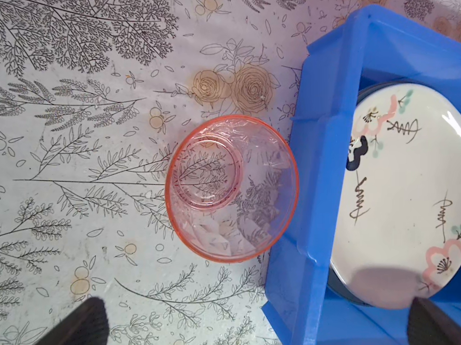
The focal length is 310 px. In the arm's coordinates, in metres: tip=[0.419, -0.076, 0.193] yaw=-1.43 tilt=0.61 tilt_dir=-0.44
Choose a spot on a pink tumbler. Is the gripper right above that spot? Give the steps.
Pink tumbler: pixel (232, 187)
Going straight down, the gripper lands at: (178, 208)
Gap right in the picture ≈ 0.046 m
Gap up in the picture ≈ 0.015 m
Picture right, in the arm's axes = (cos(yaw), sin(yaw)) = (cos(-1.43), sin(-1.43)) = (0.140, -0.990)
Picture up, in the arm's axes = (-sin(yaw), cos(yaw)) = (0.990, 0.140)
Move = gap right · picture right + gap up · picture up = 0.046 · (0.140, -0.990) + 0.015 · (0.990, 0.140) = (0.021, -0.043) m
Target = tip + move = (0.419, -0.076) + (0.021, -0.043) = (0.440, -0.119) m
Length of the move = √(0.021² + (-0.043)²) = 0.048 m
Lined up (within 0.02 m)? 0.048 ≥ 0.02, so no
